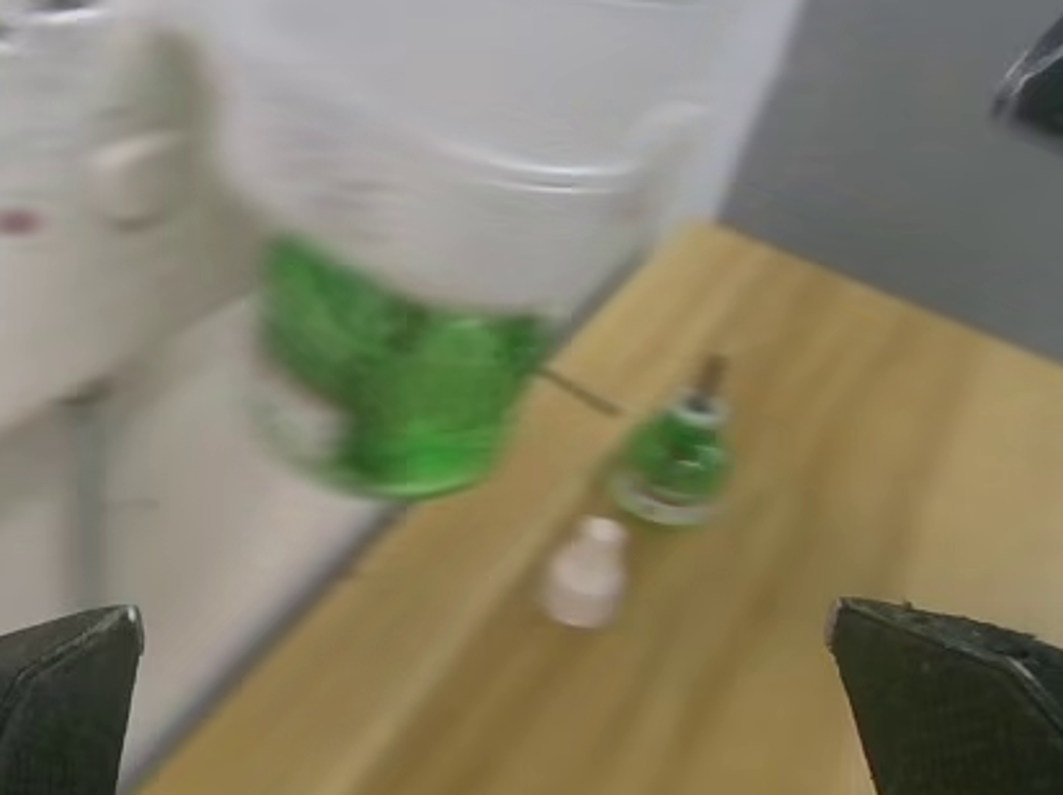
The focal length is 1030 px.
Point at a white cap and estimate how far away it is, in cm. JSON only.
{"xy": [588, 572], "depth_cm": 37.4}
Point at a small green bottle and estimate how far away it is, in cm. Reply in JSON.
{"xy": [673, 469], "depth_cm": 41.8}
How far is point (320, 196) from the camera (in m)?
0.127
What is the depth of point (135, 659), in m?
0.099
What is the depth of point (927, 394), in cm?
53.3
